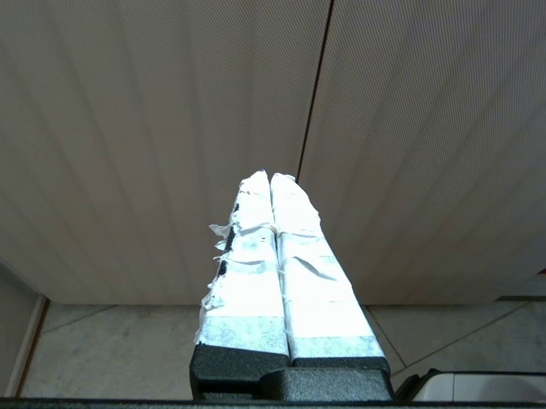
### Where along the depth axis is the surface at column 318, row 177, counting from the camera?
15.4 inches

### Give the depth of the surface at column 158, row 196 relative to the camera.
15.9 inches

### hey which is further back, the surface at column 111, row 273 or the surface at column 174, row 184
the surface at column 111, row 273

### How far does the surface at column 531, row 322 lie from the point of view of this shot?
31.1 inches

### what is distance of the surface at column 485, row 198 to the camera
17.4 inches

### What distance separates the surface at column 383, row 261 from the camera?
22.6 inches

